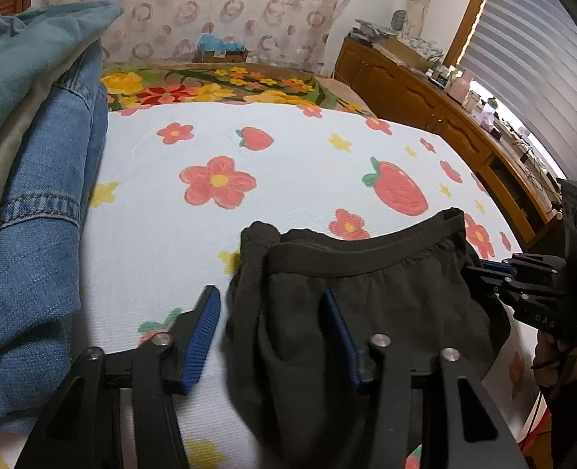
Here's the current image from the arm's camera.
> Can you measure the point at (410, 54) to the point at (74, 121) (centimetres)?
approximately 180.4 centimetres
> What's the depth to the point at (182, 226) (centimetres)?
approximately 13.6 centimetres
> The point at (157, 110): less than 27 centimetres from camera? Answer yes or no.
yes
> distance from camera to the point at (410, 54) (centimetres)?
approximately 115.2 centimetres
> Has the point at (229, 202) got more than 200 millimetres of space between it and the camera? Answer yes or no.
no
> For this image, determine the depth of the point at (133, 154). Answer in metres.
approximately 0.157 metres
